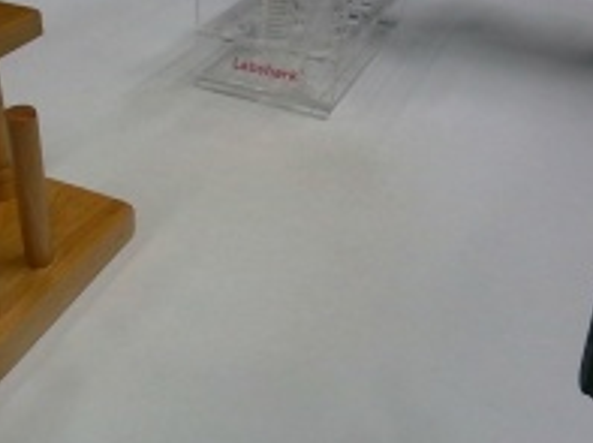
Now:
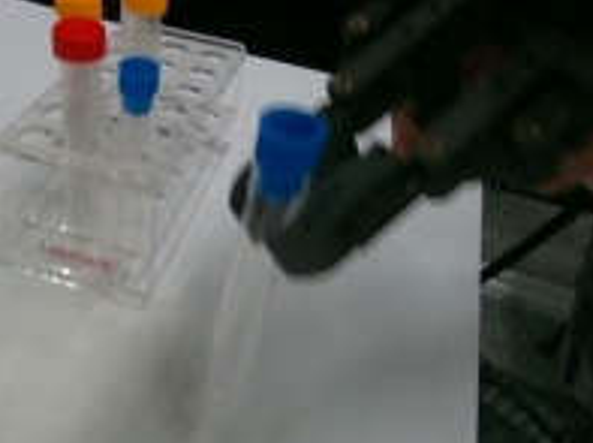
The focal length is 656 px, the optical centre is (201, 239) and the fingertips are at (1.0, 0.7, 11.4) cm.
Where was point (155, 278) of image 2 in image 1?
[339, 91]
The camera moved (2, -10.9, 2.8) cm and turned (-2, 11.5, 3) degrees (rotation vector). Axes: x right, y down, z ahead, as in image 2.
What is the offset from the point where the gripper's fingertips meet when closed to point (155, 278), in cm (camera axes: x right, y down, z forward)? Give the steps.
Match in image 1: (339, 91)
Lens distortion: small
Without the rotation = (339, 91) rotated by (2, -11.5, -3) degrees = (198, 66)
Disparity in y = 66 - 278 = -212 px
Pixels from centre = 66 - 239 = -173 px
Depth = (focal length * move down - pixels from centre * move ahead) / disparity = (656 * (-10.9) - (-173) * 2.8) / (-212) = (-7150.4 - (-484.4)) / (-212) = -6666 / (-212) = 31.4 cm
Right of the camera = (x - centre x) * depth / focal length = (155 - 201) * 31.4 / 656 = -2.2 cm
Down from the camera = (y - centre y) * depth / focal length = (278 - 239) * 31.4 / 656 = 1.9 cm
From the fingertips = (right, down, depth) - fingertips = (-2.2, 1.9, 31.4) - (1.0, 0.7, 11.4) = (-3.2, 1.2, 20.0) cm
Between the fingers? no
